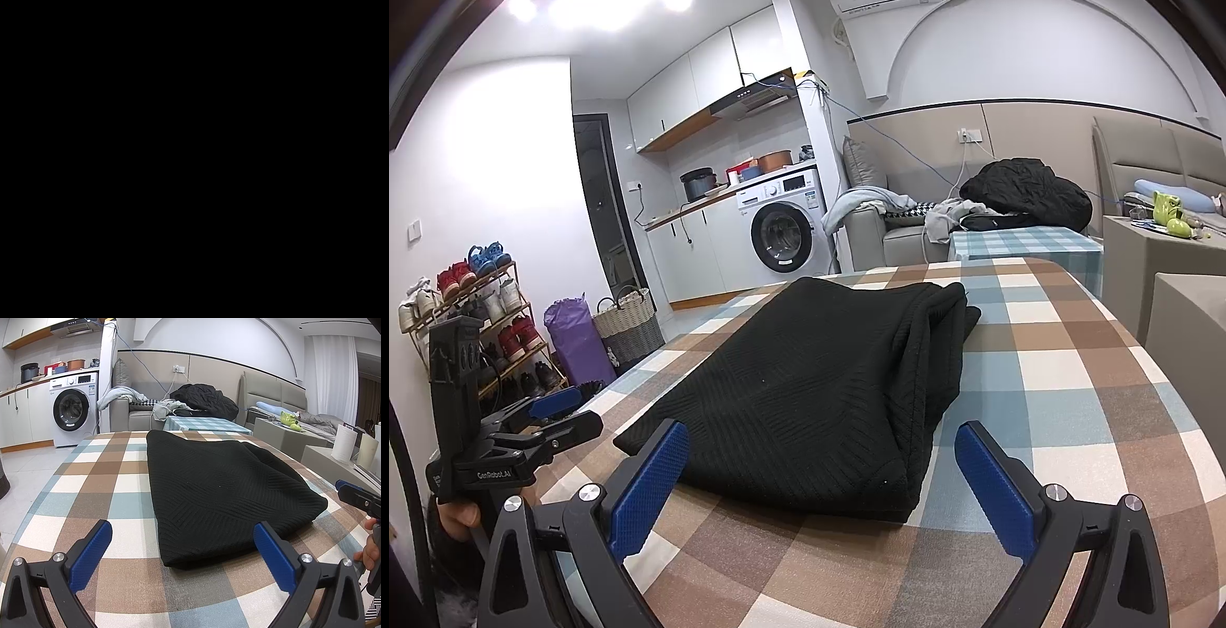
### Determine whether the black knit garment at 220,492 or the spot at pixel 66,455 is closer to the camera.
the black knit garment at 220,492

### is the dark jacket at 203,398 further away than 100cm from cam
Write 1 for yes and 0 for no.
1

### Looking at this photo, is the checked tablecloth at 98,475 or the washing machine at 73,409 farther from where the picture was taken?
the washing machine

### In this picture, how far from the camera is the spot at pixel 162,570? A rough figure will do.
16cm

